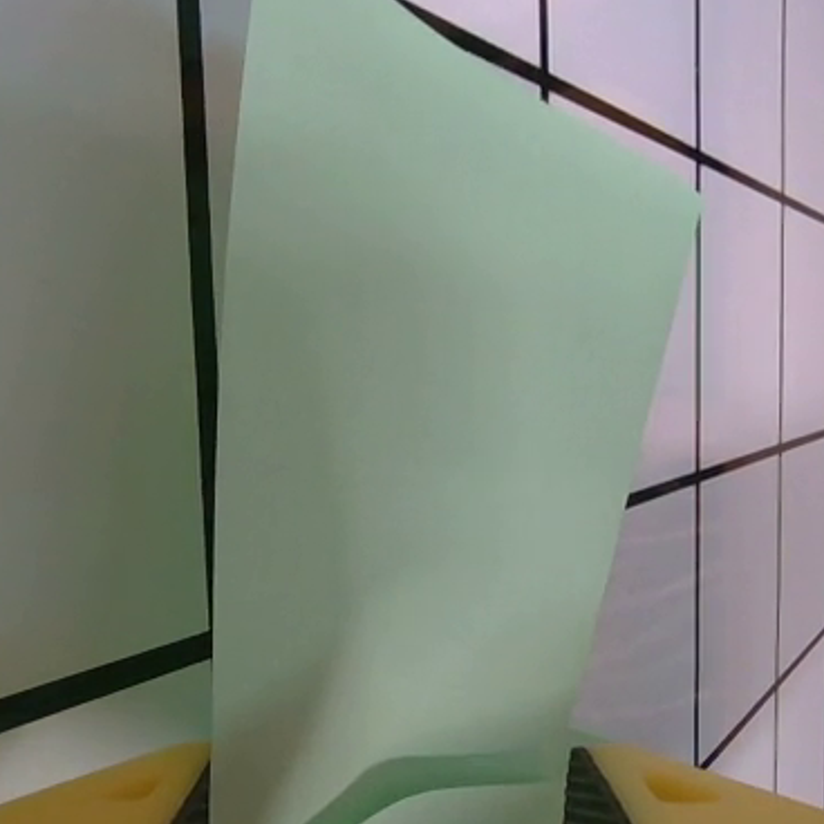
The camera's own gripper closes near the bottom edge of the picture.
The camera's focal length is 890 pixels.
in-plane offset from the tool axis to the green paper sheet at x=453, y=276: 0.9 cm right, 3.1 cm up
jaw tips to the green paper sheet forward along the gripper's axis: 9.0 cm
